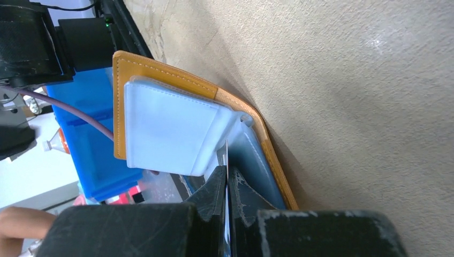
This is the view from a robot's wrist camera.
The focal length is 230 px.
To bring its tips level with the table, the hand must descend 1.5 centimetres.
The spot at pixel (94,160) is 8.0 centimetres above the table.
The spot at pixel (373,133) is 0.0 centimetres above the table.
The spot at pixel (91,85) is 4.1 centimetres above the table.
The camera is 8.3 centimetres above the table.
